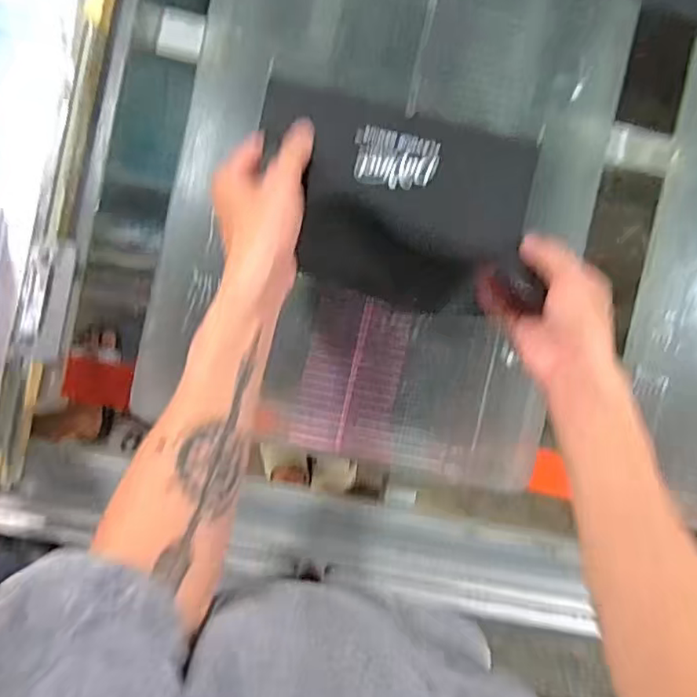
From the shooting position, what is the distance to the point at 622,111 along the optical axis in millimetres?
684

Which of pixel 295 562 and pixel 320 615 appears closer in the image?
pixel 320 615

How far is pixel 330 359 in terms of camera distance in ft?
2.091

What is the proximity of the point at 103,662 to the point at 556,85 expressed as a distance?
66.7 cm

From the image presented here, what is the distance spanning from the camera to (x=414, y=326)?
2.115ft

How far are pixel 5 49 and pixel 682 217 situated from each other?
2.437 feet

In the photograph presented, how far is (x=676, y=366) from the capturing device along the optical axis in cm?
67.2

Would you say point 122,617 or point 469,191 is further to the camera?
point 469,191

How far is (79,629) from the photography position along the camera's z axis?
0.323 meters

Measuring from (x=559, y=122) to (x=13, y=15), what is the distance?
1.906 feet

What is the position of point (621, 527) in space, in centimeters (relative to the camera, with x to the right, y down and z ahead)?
(18.7, 12.3, 40.7)

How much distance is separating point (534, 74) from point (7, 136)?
22.25 inches

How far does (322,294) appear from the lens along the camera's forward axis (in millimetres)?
626

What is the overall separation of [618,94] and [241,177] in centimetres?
46.1

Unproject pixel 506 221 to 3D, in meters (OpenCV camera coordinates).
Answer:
(0.173, -0.139, 0.648)

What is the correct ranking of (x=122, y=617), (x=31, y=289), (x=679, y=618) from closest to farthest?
(x=122, y=617), (x=679, y=618), (x=31, y=289)

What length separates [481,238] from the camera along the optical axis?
64.6cm

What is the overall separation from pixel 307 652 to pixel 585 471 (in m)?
0.227

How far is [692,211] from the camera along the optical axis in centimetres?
66.0

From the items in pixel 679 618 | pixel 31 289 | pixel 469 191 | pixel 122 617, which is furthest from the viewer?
pixel 469 191

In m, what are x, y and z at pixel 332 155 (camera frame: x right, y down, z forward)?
(-0.017, -0.204, 0.626)

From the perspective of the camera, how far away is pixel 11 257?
60.5 cm

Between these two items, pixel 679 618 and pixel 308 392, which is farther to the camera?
pixel 308 392
